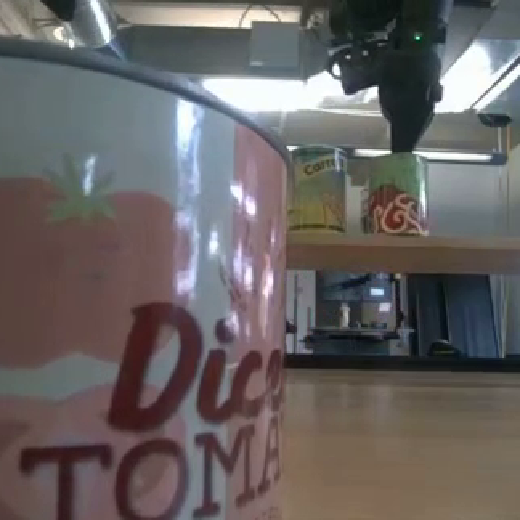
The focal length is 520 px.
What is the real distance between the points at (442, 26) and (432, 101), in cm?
8.2
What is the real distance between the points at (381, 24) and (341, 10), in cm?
4.9
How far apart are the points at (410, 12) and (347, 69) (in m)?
0.08
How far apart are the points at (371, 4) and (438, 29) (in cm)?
8.2
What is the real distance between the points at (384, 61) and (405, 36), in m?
0.08
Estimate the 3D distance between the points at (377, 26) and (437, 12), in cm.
7.1
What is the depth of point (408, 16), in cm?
55.4
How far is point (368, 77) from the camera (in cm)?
59.3
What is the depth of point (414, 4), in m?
0.55
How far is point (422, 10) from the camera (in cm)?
54.7
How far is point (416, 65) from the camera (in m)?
0.49
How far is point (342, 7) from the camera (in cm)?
59.6
